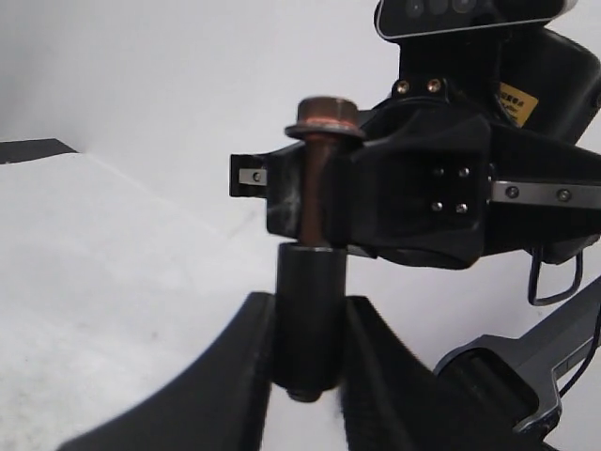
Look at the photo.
The distance of the black sleeve at pixel (308,310) from the bolt at pixel (327,117) is about 4.6 cm.
The depth at point (215,367) is 8.1 cm.
Straight-line distance, point (161,84) to point (215,367): 74.5 cm.
The depth at the bolt at pixel (327,117) is 11.1 cm.
The black sleeve at pixel (308,310) has a depth from the camera of 10.8 cm.
